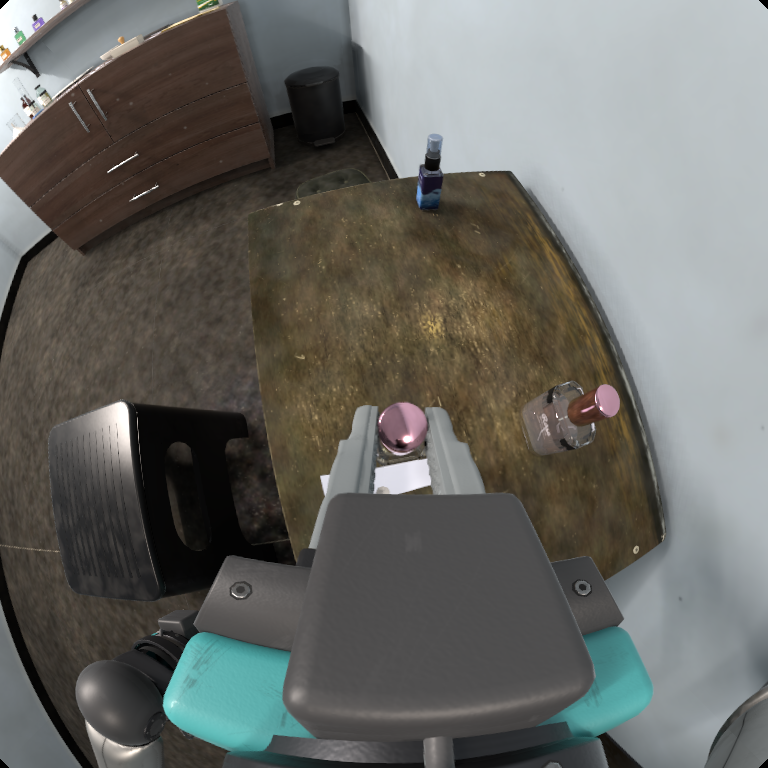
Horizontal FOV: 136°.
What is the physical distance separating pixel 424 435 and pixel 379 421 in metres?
0.022

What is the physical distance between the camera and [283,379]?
288 mm

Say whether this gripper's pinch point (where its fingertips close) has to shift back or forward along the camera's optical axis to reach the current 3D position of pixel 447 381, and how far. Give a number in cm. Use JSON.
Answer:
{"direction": "forward", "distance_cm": 11.9}

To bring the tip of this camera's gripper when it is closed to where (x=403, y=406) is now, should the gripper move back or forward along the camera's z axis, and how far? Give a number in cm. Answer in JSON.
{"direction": "back", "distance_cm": 1.9}

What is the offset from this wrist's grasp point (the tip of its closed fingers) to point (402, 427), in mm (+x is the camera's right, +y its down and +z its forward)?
(-1, 0, -22)

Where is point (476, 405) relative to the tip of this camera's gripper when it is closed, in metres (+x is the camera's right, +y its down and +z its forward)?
(0.073, 0.000, 0.112)

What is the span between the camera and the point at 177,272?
1052 millimetres

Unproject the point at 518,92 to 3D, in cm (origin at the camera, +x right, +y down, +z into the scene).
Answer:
(19.4, -42.0, 30.2)

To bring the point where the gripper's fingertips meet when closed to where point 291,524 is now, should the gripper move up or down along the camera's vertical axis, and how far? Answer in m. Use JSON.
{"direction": "down", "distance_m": 0.101}

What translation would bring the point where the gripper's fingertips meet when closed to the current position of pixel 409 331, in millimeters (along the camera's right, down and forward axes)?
(15, -69, 133)

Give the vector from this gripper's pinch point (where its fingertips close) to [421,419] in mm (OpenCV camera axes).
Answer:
(8, -3, -20)

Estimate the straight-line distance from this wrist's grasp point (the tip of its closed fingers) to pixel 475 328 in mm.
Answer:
171

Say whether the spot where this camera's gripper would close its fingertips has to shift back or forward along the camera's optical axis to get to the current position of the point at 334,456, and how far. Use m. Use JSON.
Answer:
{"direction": "forward", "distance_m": 0.101}

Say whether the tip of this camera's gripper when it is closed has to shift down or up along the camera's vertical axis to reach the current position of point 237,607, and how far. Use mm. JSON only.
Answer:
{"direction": "down", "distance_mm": 21}

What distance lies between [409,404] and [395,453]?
0.030m

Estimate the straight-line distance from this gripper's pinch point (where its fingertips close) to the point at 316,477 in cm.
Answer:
13.1

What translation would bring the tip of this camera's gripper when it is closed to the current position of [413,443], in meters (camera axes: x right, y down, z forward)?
(0.004, 0.008, -0.023)

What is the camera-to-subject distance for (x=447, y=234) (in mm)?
335

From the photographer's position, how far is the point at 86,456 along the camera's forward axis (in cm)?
41.9
